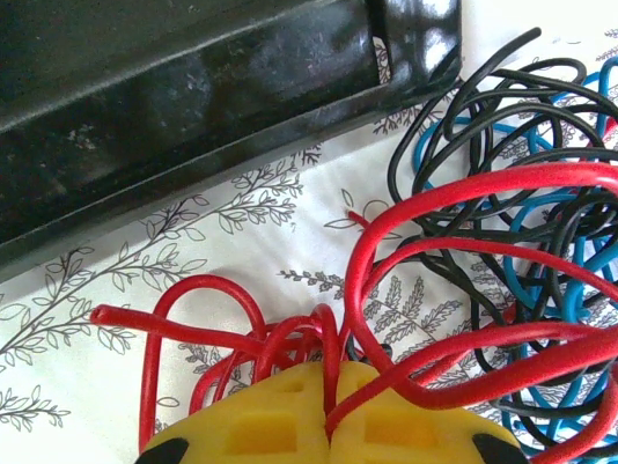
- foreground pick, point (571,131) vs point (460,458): point (460,458)
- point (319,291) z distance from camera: 11.2cm
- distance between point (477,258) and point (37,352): 11.0cm
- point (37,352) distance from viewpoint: 11.0cm
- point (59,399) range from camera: 10.9cm
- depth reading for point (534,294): 10.7cm
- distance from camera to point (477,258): 11.2cm
